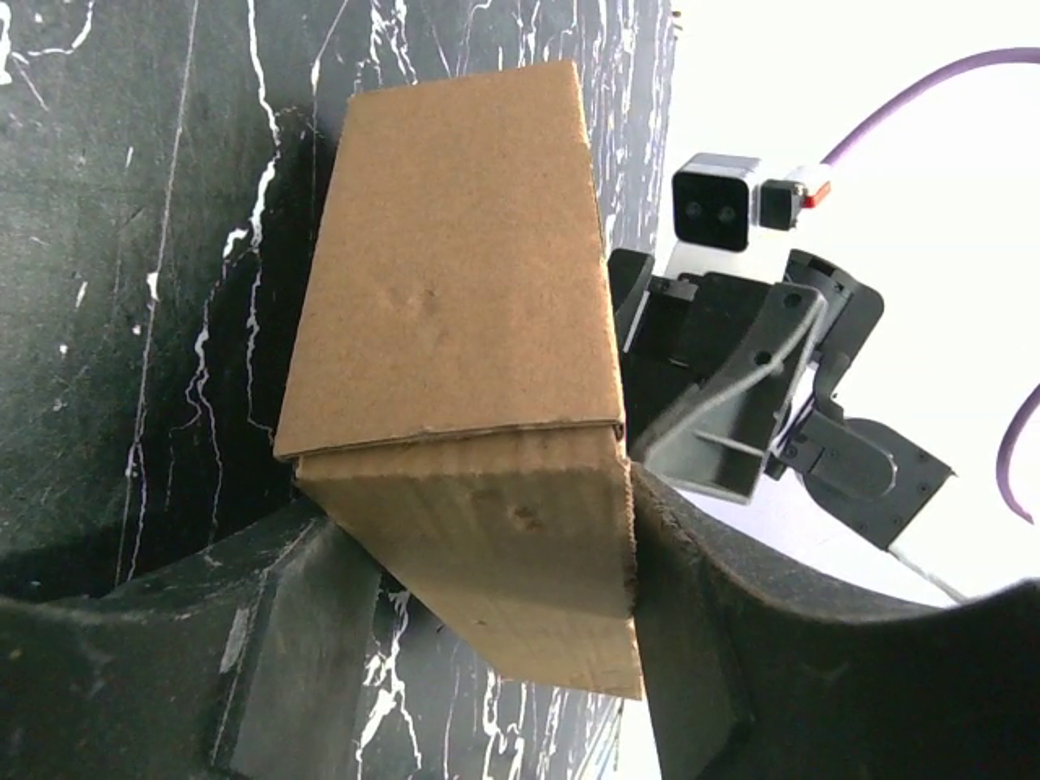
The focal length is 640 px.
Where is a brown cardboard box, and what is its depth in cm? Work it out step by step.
Position in the image: (452, 415)
Endpoints: (284, 410), (618, 377)
Size in pixels = sqrt((618 - 284)**2 + (410 - 377)**2) = 336 px
True size ~ 5.1 cm
Depth = focal length * true size / size in pixels = 640 * 5.1 / 336 = 9.7 cm
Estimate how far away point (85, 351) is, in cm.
9.3
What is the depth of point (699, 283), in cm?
31.9
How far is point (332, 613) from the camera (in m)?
0.10
